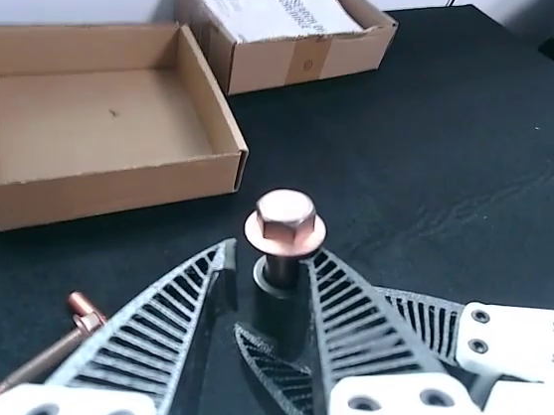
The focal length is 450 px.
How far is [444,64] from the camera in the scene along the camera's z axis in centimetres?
59.5

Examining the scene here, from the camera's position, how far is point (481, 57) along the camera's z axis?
633 millimetres

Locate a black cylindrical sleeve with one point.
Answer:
(276, 306)

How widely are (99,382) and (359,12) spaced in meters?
0.571

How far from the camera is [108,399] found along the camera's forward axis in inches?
2.76

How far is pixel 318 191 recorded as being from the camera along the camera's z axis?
406mm

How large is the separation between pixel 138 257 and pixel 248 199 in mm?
103

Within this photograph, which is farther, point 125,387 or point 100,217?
point 100,217

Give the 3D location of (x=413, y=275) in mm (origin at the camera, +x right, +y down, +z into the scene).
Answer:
(110, 55, 370)

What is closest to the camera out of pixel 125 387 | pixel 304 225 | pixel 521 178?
pixel 125 387

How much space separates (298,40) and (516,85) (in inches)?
12.76

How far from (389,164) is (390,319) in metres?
0.370

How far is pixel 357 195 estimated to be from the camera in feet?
1.352

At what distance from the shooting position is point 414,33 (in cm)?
63.2

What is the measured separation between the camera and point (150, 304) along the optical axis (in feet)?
0.331

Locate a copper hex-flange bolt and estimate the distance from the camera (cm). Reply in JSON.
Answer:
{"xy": [284, 224], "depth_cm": 11.2}

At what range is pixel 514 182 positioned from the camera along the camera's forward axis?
46.4 cm

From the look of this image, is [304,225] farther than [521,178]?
No

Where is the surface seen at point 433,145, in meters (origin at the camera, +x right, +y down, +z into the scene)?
(0.164, -0.066, 0.477)
